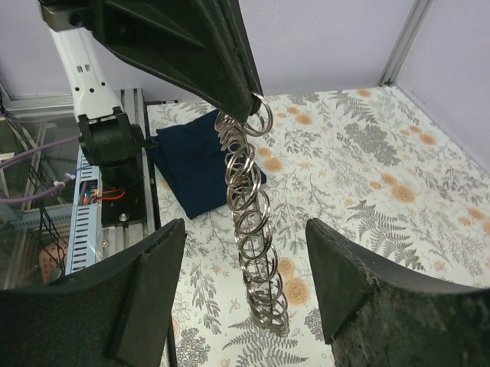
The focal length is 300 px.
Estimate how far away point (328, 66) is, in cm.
84.3
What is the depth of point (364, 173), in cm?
62.2
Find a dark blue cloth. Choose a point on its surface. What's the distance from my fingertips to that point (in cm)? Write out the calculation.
Where the fingertips would meet: pixel (246, 224), depth: about 14.9 cm
Dark blue cloth: pixel (187, 156), depth: about 56.9 cm
Ahead = object depth - fingertip depth = 56.9 - 14.9 = 42.0 cm
Right of the fingertips: about -11.2 cm
Down from the fingertips: about -7.7 cm
Straight-line distance = sqrt(ahead^2 + right^2 + down^2) = sqrt(42.0^2 + (-11.2)^2 + (-7.7)^2) = 44.1 cm
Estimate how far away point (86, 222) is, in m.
0.485
